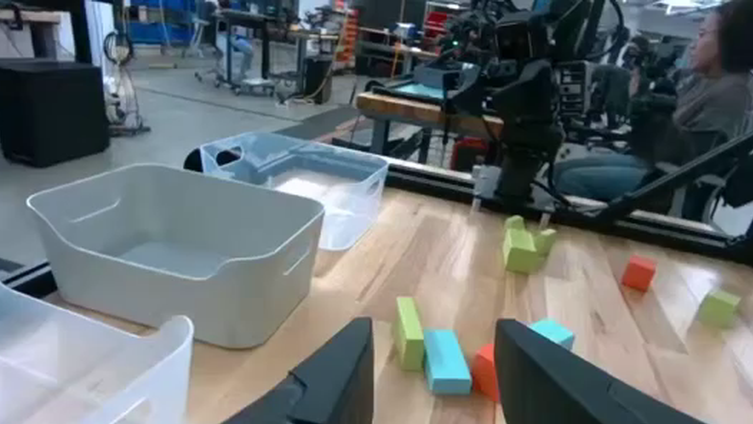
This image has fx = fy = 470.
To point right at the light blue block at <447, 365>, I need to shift 2.1 cm right and 13.5 cm down.
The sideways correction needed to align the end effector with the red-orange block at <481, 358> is 4.6 cm right.
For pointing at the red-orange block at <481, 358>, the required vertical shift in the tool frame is down.
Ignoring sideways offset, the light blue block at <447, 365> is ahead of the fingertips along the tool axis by 20.1 cm.
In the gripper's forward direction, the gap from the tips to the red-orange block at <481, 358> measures 19.9 cm.
